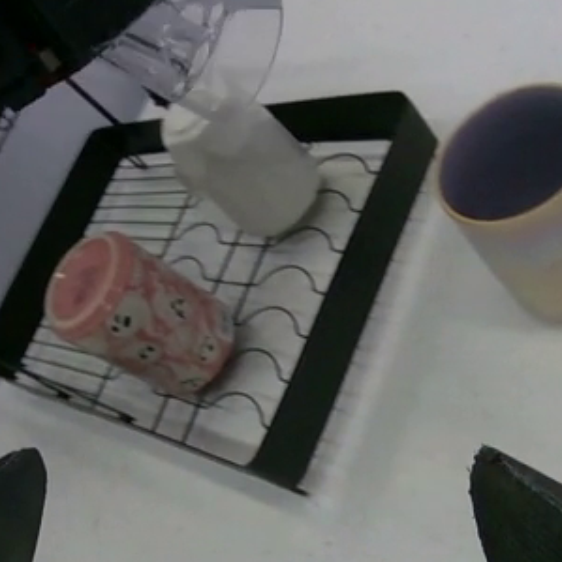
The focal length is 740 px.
Which way should I slide the picture under the crop box to centre the pink cylindrical cup @ <143, 311>, right or left? Answer in JSON.
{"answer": "right"}
After exchanging the two side halves of this picture, would the left half contain the pink cylindrical cup @ <143, 311>? Answer in JSON.
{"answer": "no"}
Subtracting the camera distance of the white ceramic cup @ <237, 156> from that of the beige ceramic mug, is the result negative or positive? Answer in JSON.
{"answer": "negative"}
If someone meant to list the white ceramic cup @ <237, 156> and the beige ceramic mug from left to right but mistakenly went right to left, which would they name first, the beige ceramic mug or the white ceramic cup @ <237, 156>? Answer in JSON.
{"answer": "the beige ceramic mug"}
Rotate this picture by 180°. Which side is the beige ceramic mug on relative to the white ceramic cup @ <237, 156>, left or right? Answer in JSON.
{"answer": "left"}
